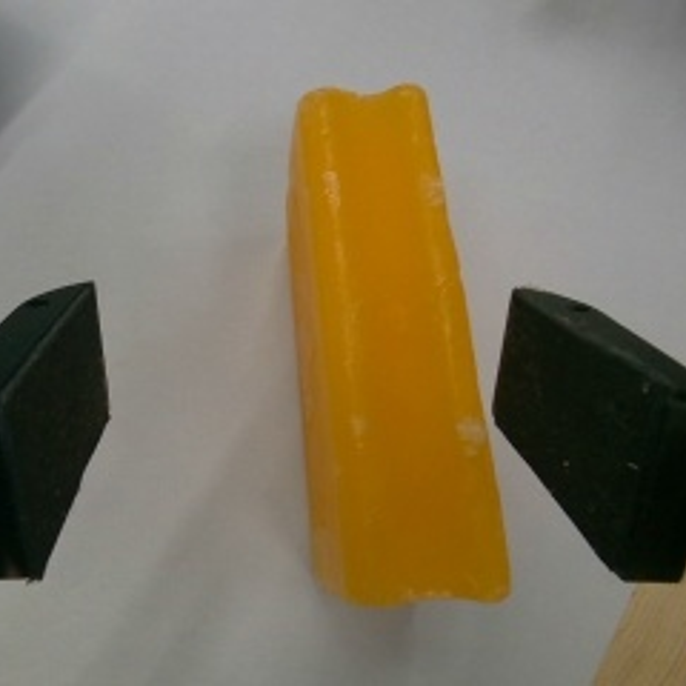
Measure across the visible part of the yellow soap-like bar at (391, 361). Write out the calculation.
Actual size ≈ 10.4 cm
Opposite edges: (364, 96), (415, 597)
Size in the image = √((415 − 364)² + (597 − 96)²) = 504 px
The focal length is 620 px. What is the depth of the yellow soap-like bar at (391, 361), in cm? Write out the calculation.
Depth = focal length × actual size / size in the image = 620 × 10.4 / 504 = 12.8 cm
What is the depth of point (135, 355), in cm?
18.7
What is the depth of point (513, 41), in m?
0.23
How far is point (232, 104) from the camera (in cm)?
21.5
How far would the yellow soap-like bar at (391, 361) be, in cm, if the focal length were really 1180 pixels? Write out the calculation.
Depth = focal length × actual size / size in the image = 1180 × 10.4 / 504 = 24.3 cm
